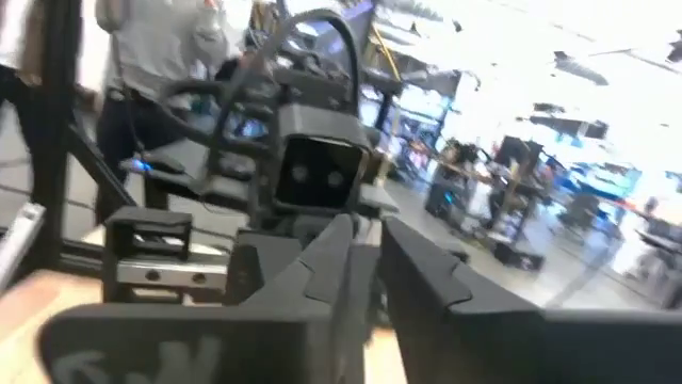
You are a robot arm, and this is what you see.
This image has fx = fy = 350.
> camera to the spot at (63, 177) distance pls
50.6 cm
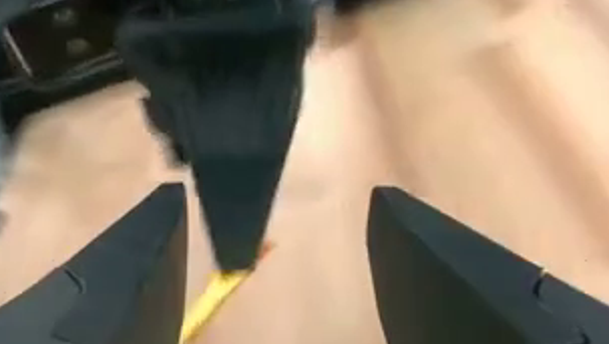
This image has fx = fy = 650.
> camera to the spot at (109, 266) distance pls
7.4 cm
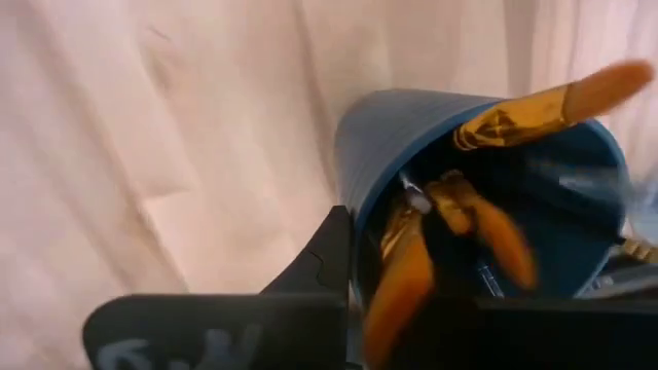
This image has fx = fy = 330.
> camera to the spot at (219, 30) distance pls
18.7 cm
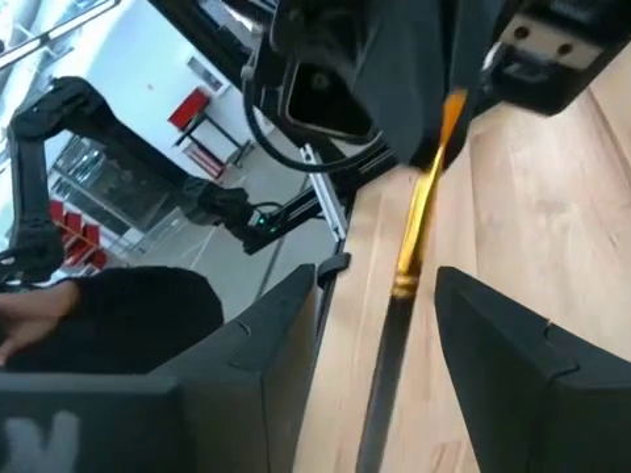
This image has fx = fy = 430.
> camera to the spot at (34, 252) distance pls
64.7 cm
